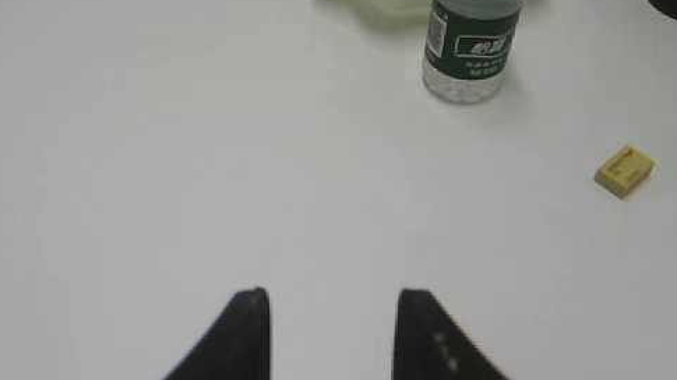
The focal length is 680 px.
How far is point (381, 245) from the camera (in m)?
0.413
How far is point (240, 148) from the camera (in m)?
0.465
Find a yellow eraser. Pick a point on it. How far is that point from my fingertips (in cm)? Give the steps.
Where the fingertips would meet: at (331, 359), depth ≈ 12.0 cm
Yellow eraser: at (630, 165), depth ≈ 43.8 cm
Ahead = object depth − fingertip depth = 43.8 − 12.0 = 31.8 cm
Right of the fingertips ≈ 19.7 cm
Down from the fingertips ≈ -3.0 cm
Distance = √(ahead² + right² + down²) = √(31.8² + 19.7² + (-3.0)²) = 37.5 cm
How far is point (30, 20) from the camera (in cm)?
55.9
